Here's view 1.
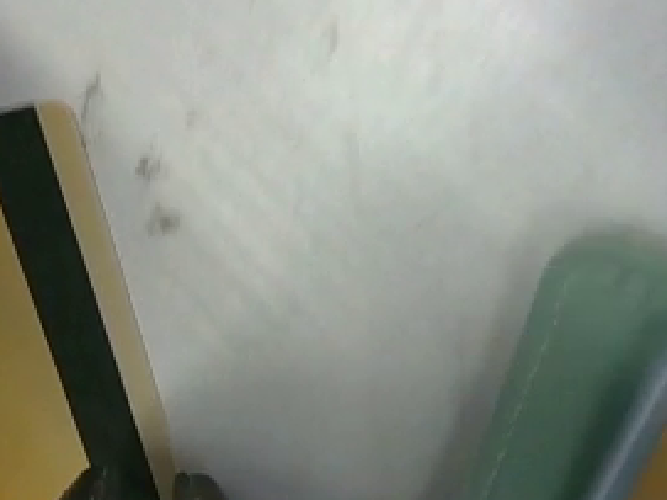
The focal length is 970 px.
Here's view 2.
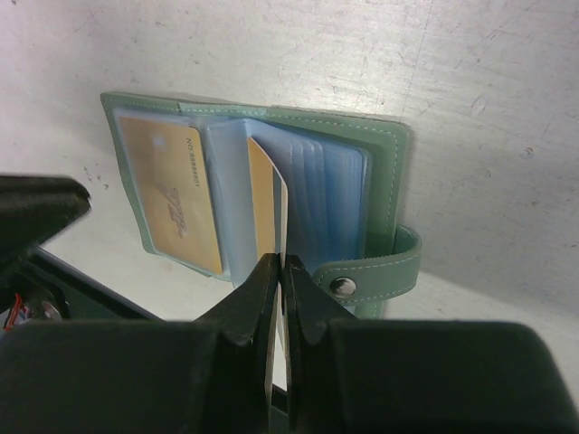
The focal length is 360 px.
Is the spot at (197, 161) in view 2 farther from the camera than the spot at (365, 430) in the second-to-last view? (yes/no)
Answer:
Yes.
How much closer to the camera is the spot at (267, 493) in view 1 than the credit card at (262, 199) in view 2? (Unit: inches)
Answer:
1
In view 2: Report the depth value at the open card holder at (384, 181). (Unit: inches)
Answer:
5
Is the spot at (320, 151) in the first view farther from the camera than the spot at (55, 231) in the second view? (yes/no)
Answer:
No.
